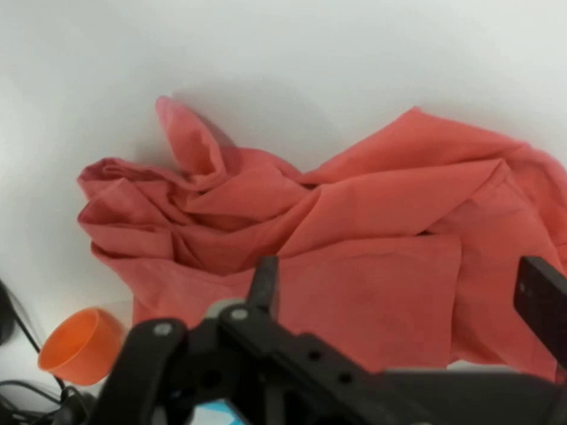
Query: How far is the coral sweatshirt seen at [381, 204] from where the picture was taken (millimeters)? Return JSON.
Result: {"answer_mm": 258}
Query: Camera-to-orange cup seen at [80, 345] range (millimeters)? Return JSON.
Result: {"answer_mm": 384}
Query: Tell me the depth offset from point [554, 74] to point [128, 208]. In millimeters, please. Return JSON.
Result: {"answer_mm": 55}
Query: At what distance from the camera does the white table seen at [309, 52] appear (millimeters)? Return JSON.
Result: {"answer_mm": 245}
